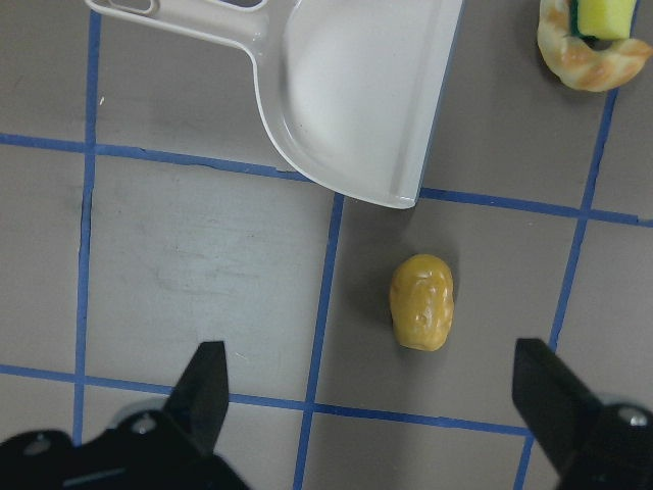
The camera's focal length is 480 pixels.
Which object lies further away from the lens, the yellow-green wedge at x=606, y=17 or the spot at pixel x=479, y=359?
The spot at pixel x=479, y=359 is more distant.
Camera distance of the empty cream dustpan at x=356, y=92?
Approximately 42.6 centimeters.
Is the camera more than 28 centimeters away from the spot at pixel x=300, y=74? Write 1 for yes and 0 for no.
1
Would you say the spot at pixel x=292, y=264 lies more than 80 centimeters from where the camera is? Write 1 for yes and 0 for no.
0
Quick one: depth of the spot at pixel x=118, y=88?
About 42.7 centimeters.
How much distance separates the camera from the spot at pixel x=488, y=81?
Around 43.7 centimeters.
Please estimate how far the empty cream dustpan at x=356, y=92 lies from the yellow-green wedge at x=606, y=17.
Looks like 21.2 centimeters.
The spot at pixel x=34, y=60 — depth?
It's roughly 42.1 centimeters from the lens.
